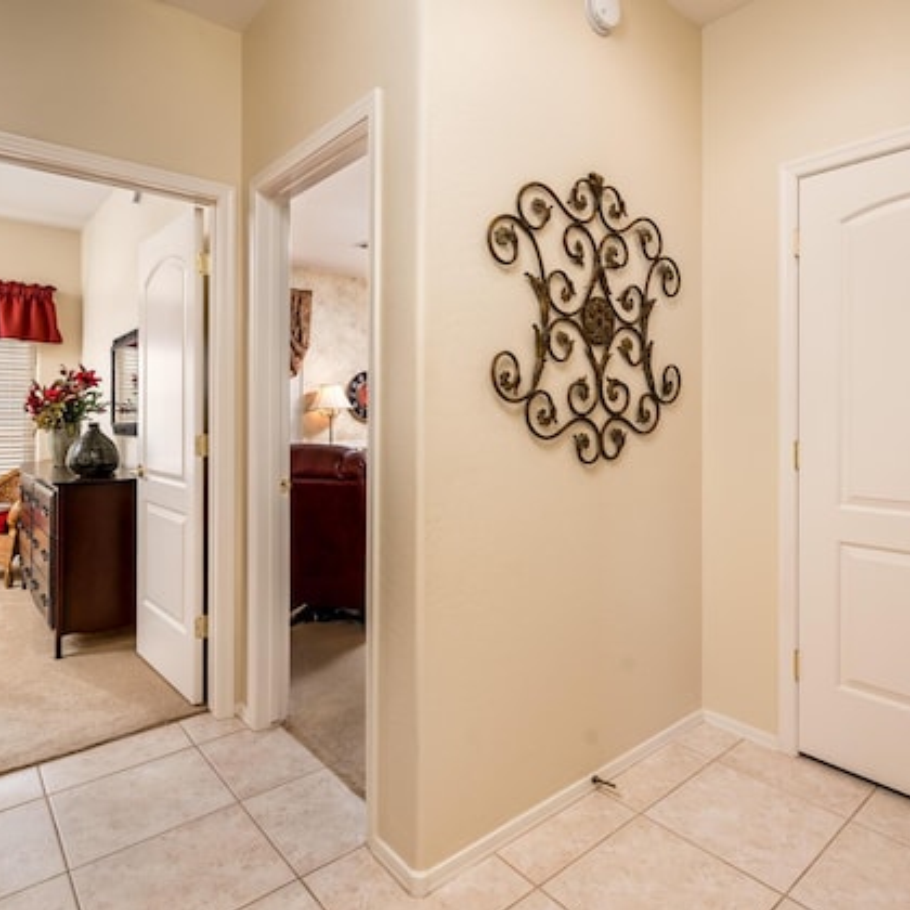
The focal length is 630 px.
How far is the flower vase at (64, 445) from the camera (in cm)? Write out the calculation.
Edge pixels: (64, 423), (64, 467)
Real size ≈ 25.6 cm
Size in pixels = 467 - 423 = 44 px
Distance = focal length · real size / size in pixels = 630 · 25.6 / 44 = 366.5 cm
